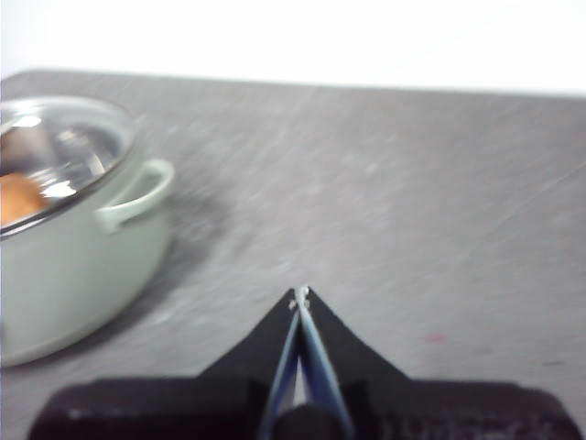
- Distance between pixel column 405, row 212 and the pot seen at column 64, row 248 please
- 13.5 in
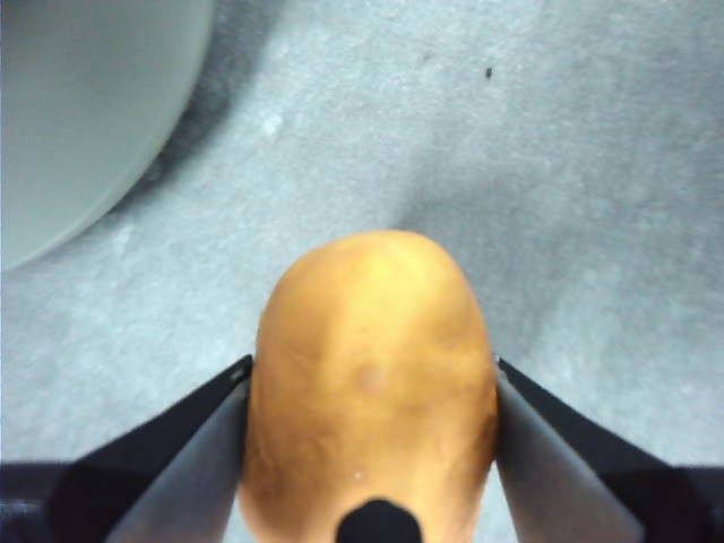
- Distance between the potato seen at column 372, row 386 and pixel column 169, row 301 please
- 6.2 in
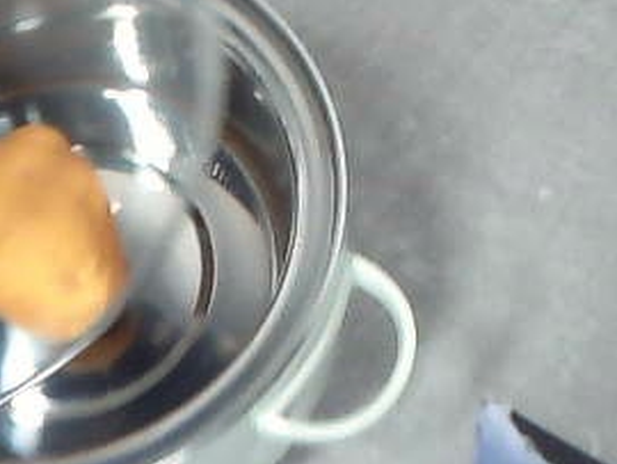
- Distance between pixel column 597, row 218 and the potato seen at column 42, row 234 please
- 10.9 in
